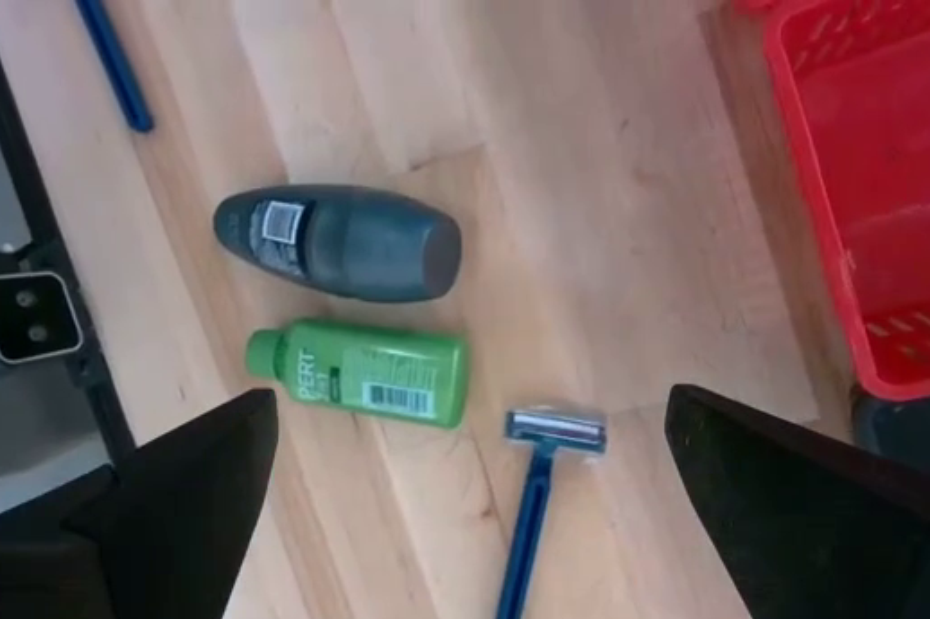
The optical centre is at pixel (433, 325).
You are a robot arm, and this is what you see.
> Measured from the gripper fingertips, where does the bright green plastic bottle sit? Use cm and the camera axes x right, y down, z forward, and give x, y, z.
(-2.6, 0.3, 12.9)
